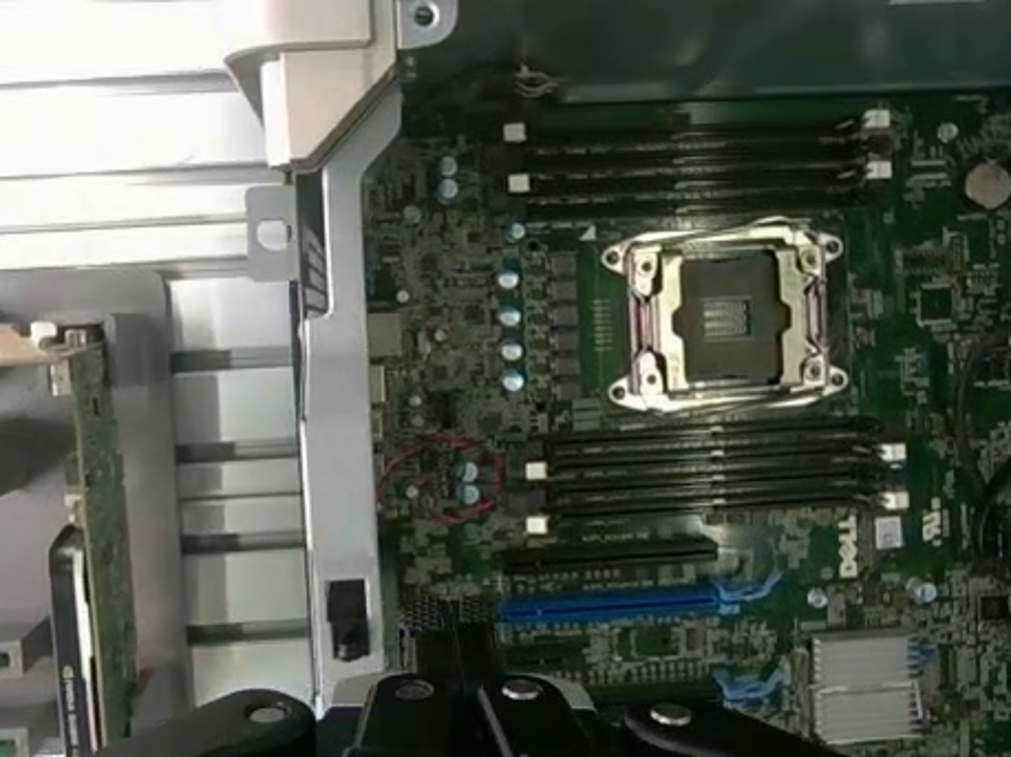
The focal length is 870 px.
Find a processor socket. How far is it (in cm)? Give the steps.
Pixel: (729, 332)
Endpoints: (631, 320), (825, 310)
Span in the image = √((825 - 631)² + (320 - 310)²) = 194 px
Actual span ≈ 8.1 cm
Distance from the camera = focal length · actual span / span in the image = 870 · 8.1 / 194 = 36.3 cm
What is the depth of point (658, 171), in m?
0.357
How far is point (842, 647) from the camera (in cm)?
36.1
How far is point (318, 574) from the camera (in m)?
0.210
